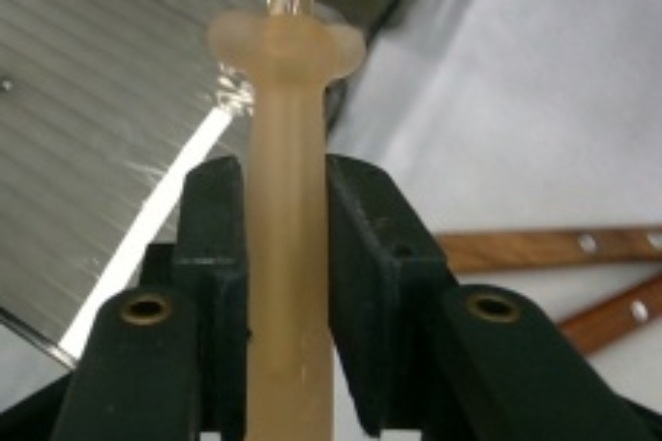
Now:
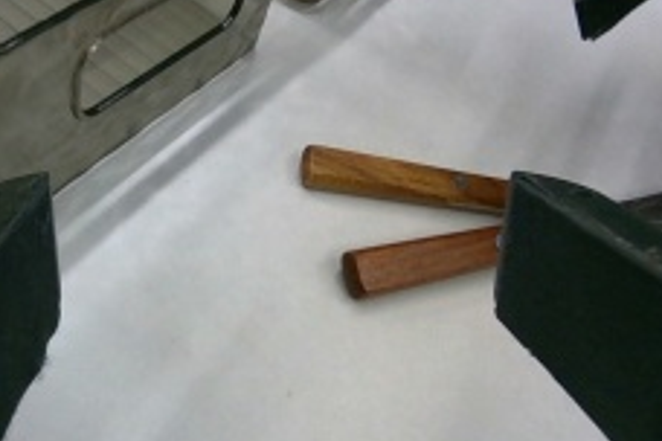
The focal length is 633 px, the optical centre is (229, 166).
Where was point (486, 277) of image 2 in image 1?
[623, 339]
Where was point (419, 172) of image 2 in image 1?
[544, 242]
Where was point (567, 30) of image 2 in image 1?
out of view
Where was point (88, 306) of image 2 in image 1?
out of view
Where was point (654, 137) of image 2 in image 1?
out of view
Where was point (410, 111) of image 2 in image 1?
[522, 145]
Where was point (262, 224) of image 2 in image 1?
hidden
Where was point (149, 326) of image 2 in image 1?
out of view
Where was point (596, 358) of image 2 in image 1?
on the gripper
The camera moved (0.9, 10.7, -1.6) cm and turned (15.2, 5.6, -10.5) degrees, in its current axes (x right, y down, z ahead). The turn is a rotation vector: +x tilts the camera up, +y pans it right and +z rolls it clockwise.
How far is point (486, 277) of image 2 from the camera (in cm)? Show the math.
Same point in image 1: (623, 339)
Lens distortion: small
Without the rotation = (623, 339) rotated by (-15.2, -5.6, 10.5) degrees = (530, 594)
Parallax in y = 594 - 277 = 317 px
Pixels from centre = 594 - 166 = 428 px
Depth = (focal length · move down - pixels from centre · move ahead) / parallax = (633 · 10.7 - 428 · (-1.6)) / 317 = (6773.1 - (-684.8)) / 317 = 7457.9 / 317 = 23.5 cm
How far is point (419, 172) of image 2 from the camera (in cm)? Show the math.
Same point in image 1: (544, 242)
Lens distortion: small
Without the rotation = (544, 242) rotated by (-15.2, -5.6, 10.5) degrees = (457, 469)
Parallax in y = 469 - 172 = 297 px
Pixels from centre = 469 - 166 = 303 px
Depth = (focal length · move down - pixels from centre · move ahead) / parallax = (633 · 10.7 - 303 · (-1.6)) / 297 = (6773.1 - (-484.8)) / 297 = 7257.9 / 297 = 24.4 cm
